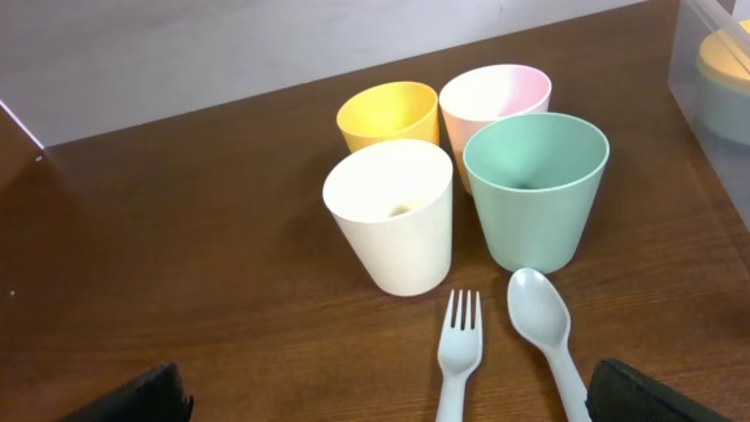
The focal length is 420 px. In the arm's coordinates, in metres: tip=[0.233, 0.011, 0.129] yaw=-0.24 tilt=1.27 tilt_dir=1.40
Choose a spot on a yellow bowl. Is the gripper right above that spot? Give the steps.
Yellow bowl: at (389, 112)
Going straight down, the gripper lands: below the image
Offset right in the image ≈ -0.020 m
Offset up in the image ≈ 0.274 m
Image right, in the arm's axes = (cos(yaw), sin(yaw)) = (cos(-0.24), sin(-0.24)) = (0.971, -0.238)
Image up, in the arm's axes = (-sin(yaw), cos(yaw)) = (0.238, 0.971)
Move = offset right × image right + offset up × image up = -0.020 × (0.971, -0.238) + 0.274 × (0.238, 0.971) = (0.046, 0.271) m
New position = tip + move = (0.233, 0.011) + (0.046, 0.271) = (0.279, 0.282) m
Distance to move = √(0.046² + 0.271²) = 0.275 m
Lined up (within 0.02 m)? 0.275 ≥ 0.02, so no
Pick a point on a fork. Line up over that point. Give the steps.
Fork: at (462, 336)
Going straight down, the gripper lands: below the image
Offset right in the image ≈ 0.014 m
Offset up in the image ≈ 0.096 m
Image right, in the arm's axes = (cos(yaw), sin(yaw)) = (cos(-0.24), sin(-0.24)) = (0.971, -0.238)
Image up, in the arm's axes = (-sin(yaw), cos(yaw)) = (0.238, 0.971)
Move = offset right × image right + offset up × image up = 0.014 × (0.971, -0.238) + 0.096 × (0.238, 0.971) = (0.036, 0.090) m
New position = tip + move = (0.233, 0.011) + (0.036, 0.090) = (0.269, 0.101) m
Distance to move = √(0.036² + 0.090²) = 0.097 m
Lined up before the move (within 0.02 m)? 0.097 ≥ 0.02, so no
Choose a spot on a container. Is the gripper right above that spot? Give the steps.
Container: at (738, 53)
Going straight down, the gripper lands: below the image
Offset right in the image ≈ 0.199 m
Offset up in the image ≈ 0.206 m
Image right, in the arm's axes = (cos(yaw), sin(yaw)) = (cos(-0.24), sin(-0.24)) = (0.971, -0.238)
Image up, in the arm's axes = (-sin(yaw), cos(yaw)) = (0.238, 0.971)
Move = offset right × image right + offset up × image up = 0.199 × (0.971, -0.238) + 0.206 × (0.238, 0.971) = (0.242, 0.153) m
New position = tip + move = (0.233, 0.011) + (0.242, 0.153) = (0.475, 0.164) m
Distance to move = √(0.242² + 0.153²) = 0.286 m
Lined up (within 0.02 m)? 0.286 ≥ 0.02, so no
